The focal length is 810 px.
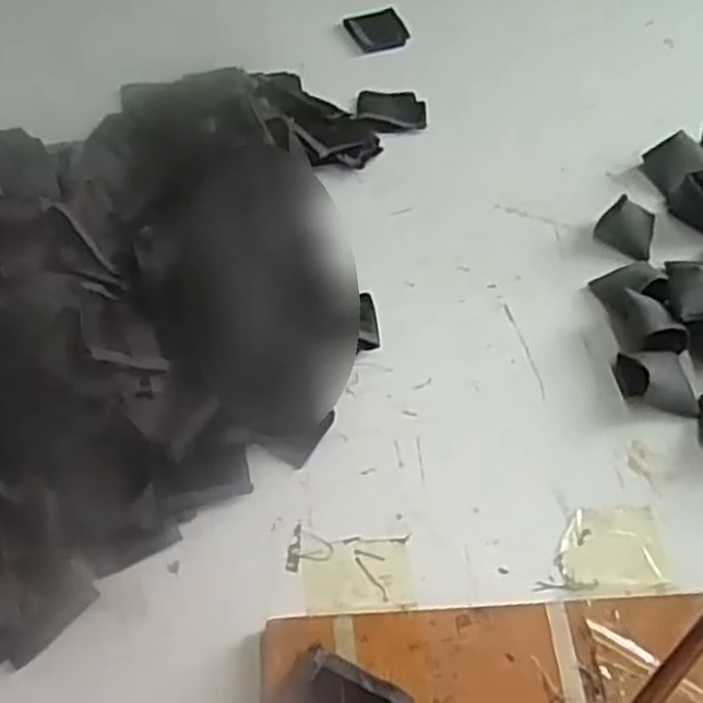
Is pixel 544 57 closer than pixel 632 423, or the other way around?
pixel 632 423

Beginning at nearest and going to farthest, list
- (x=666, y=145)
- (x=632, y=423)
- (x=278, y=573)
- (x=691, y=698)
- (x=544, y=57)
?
(x=691, y=698), (x=278, y=573), (x=632, y=423), (x=666, y=145), (x=544, y=57)

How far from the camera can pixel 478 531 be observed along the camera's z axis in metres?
0.425

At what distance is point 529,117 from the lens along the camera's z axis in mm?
639

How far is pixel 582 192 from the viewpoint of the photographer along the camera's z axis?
0.591 meters

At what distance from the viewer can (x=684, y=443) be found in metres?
0.457

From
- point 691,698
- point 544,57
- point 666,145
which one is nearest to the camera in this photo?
point 691,698

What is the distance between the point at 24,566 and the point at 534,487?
0.867ft

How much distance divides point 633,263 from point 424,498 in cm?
22.1

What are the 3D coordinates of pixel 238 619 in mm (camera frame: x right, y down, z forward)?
(-56, 133, 399)

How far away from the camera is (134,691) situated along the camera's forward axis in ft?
1.249

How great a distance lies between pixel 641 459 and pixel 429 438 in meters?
0.118

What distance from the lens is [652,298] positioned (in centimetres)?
48.6

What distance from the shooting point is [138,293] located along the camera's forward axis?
0.467 meters

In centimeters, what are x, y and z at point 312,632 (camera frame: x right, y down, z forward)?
(-1.8, 13.3, 38.1)

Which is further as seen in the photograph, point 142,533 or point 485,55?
point 485,55

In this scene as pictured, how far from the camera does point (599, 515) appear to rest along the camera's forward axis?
42.9 centimetres

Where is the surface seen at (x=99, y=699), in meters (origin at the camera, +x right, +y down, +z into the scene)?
(-0.119, 0.164, 0.378)

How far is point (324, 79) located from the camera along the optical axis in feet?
2.222

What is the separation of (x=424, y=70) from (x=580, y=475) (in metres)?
0.388

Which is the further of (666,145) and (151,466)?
(666,145)

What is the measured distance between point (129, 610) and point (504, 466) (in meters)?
0.213

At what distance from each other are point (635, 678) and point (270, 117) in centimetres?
41.8
